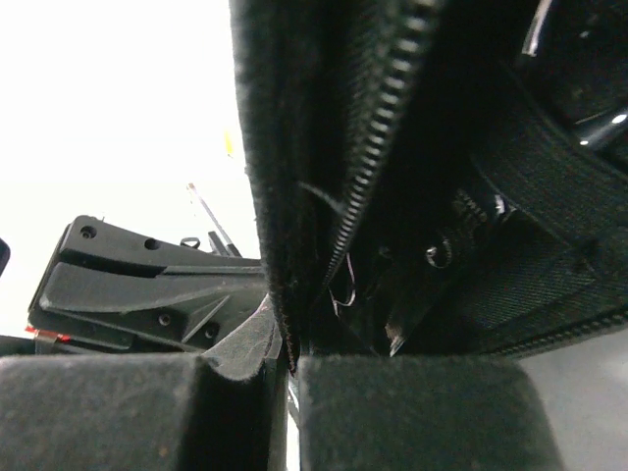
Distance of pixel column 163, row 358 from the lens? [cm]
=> About 3.4 cm from the camera.
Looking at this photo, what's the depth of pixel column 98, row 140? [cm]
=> Looks like 62.0 cm.
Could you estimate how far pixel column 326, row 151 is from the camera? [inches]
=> The depth is 3.0 in.
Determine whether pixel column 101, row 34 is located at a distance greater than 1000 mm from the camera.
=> Nope
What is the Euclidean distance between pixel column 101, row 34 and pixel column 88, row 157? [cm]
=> Estimated: 18.8 cm.
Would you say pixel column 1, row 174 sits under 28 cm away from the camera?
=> Nope
